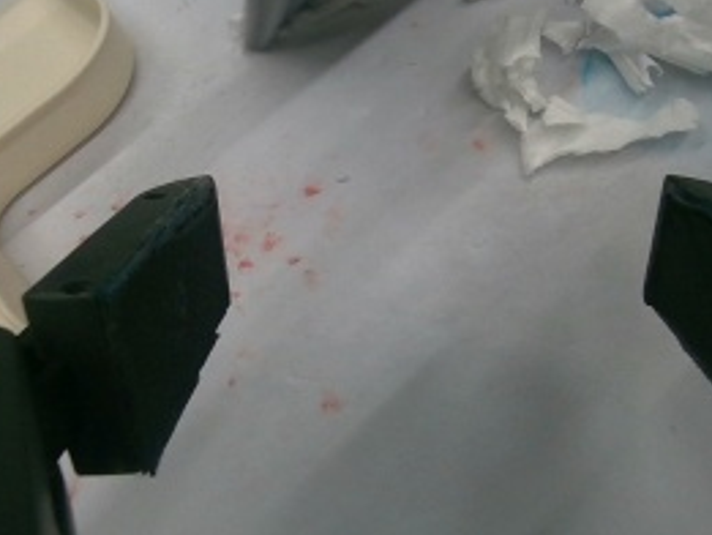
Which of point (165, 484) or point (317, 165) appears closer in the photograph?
point (165, 484)

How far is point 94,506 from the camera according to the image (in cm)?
13.3

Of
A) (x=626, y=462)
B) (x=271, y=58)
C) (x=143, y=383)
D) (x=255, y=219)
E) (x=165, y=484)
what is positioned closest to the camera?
(x=143, y=383)

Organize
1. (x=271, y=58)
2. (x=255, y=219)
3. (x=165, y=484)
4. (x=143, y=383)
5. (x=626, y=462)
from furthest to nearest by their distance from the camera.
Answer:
(x=271, y=58) > (x=255, y=219) > (x=165, y=484) > (x=626, y=462) > (x=143, y=383)

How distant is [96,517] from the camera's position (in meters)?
0.132

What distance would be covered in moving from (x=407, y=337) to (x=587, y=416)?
0.133 feet

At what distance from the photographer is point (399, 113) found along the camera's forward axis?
0.163 m

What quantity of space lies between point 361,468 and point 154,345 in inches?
2.22

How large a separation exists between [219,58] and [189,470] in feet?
0.427

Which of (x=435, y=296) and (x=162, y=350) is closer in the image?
(x=162, y=350)

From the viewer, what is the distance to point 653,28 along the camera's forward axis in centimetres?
14.6

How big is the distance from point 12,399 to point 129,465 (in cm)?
2.0

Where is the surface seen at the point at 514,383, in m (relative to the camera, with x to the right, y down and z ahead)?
(0.033, 0.024, 0.120)

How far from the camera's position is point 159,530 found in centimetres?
12.6

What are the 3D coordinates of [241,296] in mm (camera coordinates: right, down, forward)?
(-28, 7, 149)

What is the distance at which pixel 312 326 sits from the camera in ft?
0.456

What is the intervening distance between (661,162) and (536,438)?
72 mm

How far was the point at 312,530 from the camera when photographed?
0.117 metres

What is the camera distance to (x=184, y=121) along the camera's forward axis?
0.609 feet

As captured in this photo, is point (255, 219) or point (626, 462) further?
point (255, 219)

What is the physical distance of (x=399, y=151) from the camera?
0.157 m

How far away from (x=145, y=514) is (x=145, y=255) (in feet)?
0.242

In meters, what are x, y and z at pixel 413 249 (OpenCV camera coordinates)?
(0.014, -0.004, 0.141)
